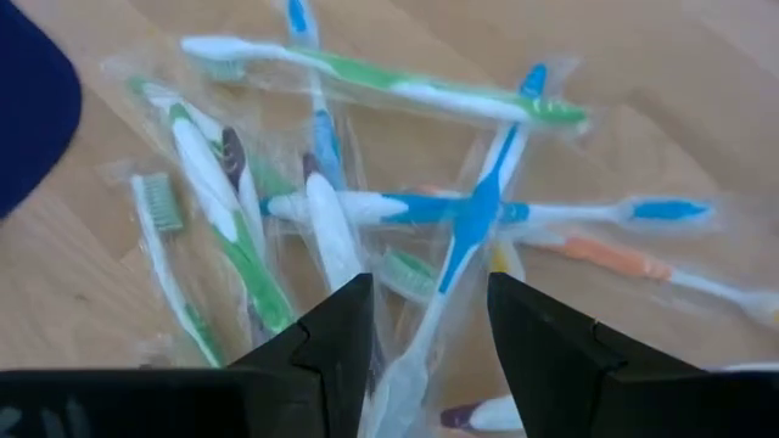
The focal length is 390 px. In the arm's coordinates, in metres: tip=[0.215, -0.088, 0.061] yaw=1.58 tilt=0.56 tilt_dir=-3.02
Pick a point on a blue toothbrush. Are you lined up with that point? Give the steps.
Blue toothbrush: at (402, 388)
Spot straight below the gripper: (426, 292)
Gap right in the picture ≈ -0.010 m
Gap up in the picture ≈ -0.037 m
Picture right, in the arm's axes = (cos(yaw), sin(yaw)) = (cos(1.58), sin(1.58)) = (-0.009, 1.000)
Picture up, in the arm's axes = (-sin(yaw), cos(yaw)) = (-1.000, -0.009)
Move = gap right · picture right + gap up · picture up = -0.010 · (-0.009, 1.000) + (-0.037) · (-1.000, -0.009) = (0.037, -0.010) m
New position = tip + move = (0.215, -0.088) + (0.037, -0.010) = (0.252, -0.098) m
Length of the move = √(0.037² + (-0.010)²) = 0.038 m
Lined up (within 0.02 m)? 0.038 ≥ 0.02, so no
